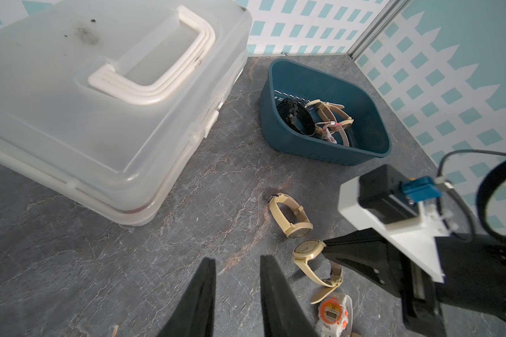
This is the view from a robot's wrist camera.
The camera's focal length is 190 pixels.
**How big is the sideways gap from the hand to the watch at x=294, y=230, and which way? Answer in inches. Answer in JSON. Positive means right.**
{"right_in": 3.0}

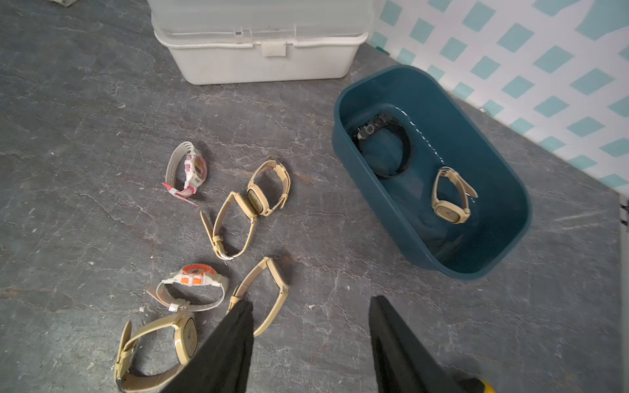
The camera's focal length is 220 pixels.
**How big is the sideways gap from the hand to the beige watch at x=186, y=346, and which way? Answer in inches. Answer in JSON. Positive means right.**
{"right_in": -4.5}

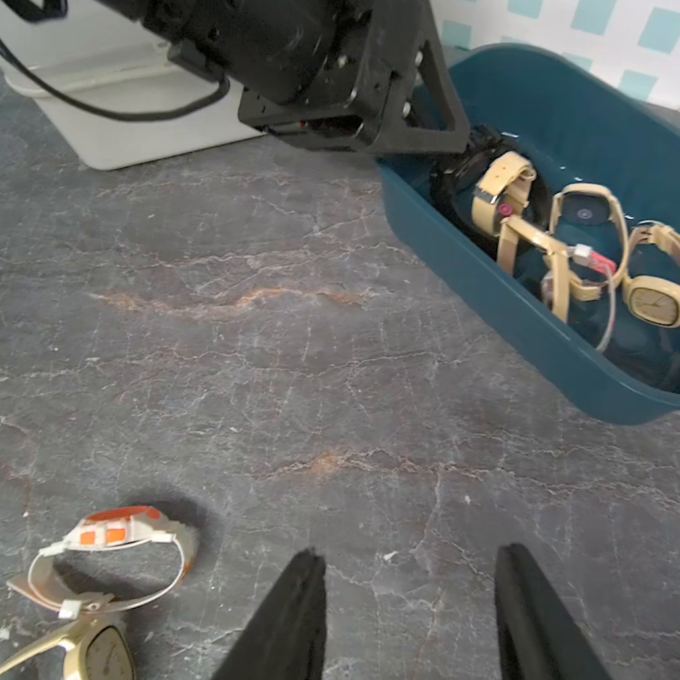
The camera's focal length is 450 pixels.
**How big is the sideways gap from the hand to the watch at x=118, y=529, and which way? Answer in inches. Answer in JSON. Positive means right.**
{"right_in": -5.0}

